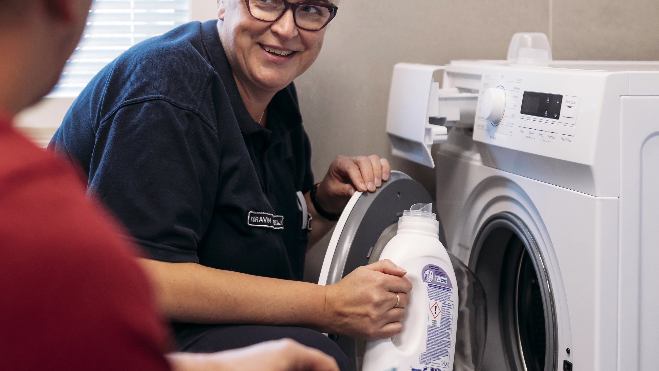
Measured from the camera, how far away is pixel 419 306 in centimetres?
149

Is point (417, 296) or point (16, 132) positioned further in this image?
point (417, 296)

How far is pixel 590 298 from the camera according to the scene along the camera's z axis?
1.37 m

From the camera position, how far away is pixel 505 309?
5.67ft

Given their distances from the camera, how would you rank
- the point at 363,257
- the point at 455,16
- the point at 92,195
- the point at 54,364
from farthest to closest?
the point at 455,16
the point at 363,257
the point at 92,195
the point at 54,364

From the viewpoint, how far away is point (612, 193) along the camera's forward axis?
1337 mm

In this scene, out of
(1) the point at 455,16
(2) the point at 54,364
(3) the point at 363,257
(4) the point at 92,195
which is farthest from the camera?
(1) the point at 455,16

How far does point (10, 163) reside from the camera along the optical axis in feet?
1.43

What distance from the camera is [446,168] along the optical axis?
189 cm

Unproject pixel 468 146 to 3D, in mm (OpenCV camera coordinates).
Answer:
(275, -79, 1789)

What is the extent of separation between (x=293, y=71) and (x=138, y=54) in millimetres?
286

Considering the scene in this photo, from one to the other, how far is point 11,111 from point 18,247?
0.18 m

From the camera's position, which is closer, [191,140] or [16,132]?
[16,132]

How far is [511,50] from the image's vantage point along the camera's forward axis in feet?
6.32

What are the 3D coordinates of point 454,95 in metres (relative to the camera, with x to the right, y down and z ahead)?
(0.25, -0.18, 1.77)

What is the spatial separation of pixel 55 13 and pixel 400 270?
3.25 feet

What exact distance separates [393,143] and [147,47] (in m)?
0.80

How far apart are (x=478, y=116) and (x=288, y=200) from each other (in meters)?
0.39

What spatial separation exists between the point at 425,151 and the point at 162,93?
2.24 ft

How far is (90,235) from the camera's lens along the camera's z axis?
0.43 metres

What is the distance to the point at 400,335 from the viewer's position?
1480mm

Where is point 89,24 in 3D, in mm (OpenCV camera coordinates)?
(-562, -380, 1983)

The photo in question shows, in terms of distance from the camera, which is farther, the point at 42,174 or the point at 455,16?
the point at 455,16
